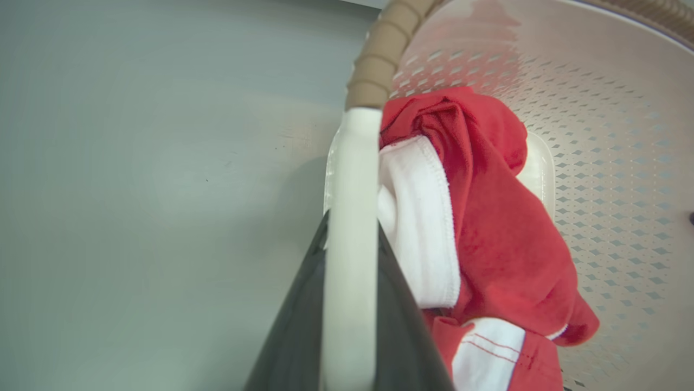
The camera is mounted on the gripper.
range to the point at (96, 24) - 202 millimeters
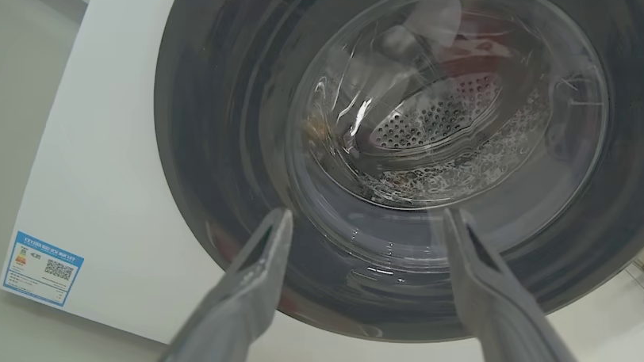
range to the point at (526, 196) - 406 millimeters
